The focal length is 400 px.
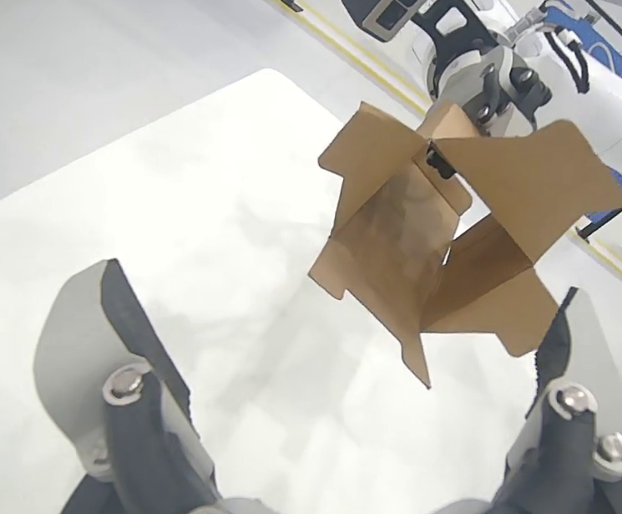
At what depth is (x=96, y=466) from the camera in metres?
0.078

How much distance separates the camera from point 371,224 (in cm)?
25.7

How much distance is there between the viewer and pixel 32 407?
0.778 ft

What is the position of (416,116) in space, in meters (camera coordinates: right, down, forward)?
(0.757, -1.014, 2.844)

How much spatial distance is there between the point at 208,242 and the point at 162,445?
1.051 feet

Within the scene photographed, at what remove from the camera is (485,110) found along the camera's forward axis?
22.5cm

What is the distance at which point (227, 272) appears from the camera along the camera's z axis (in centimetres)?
37.2

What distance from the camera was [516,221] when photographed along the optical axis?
167 mm

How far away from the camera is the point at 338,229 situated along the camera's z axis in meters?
0.230

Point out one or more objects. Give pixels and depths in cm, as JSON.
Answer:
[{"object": "carton", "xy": [392, 216], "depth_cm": 27.6}]

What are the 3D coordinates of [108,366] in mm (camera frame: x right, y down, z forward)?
(-41, 22, 85)

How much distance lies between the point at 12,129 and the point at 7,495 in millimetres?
1216

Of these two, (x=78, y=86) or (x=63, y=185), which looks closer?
(x=63, y=185)

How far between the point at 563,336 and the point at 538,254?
90 millimetres

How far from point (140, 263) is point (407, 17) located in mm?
263

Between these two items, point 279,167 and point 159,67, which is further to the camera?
point 159,67

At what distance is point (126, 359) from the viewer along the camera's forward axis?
3.40 inches

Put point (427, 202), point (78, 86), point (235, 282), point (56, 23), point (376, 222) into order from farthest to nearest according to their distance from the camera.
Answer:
point (56, 23), point (78, 86), point (235, 282), point (427, 202), point (376, 222)
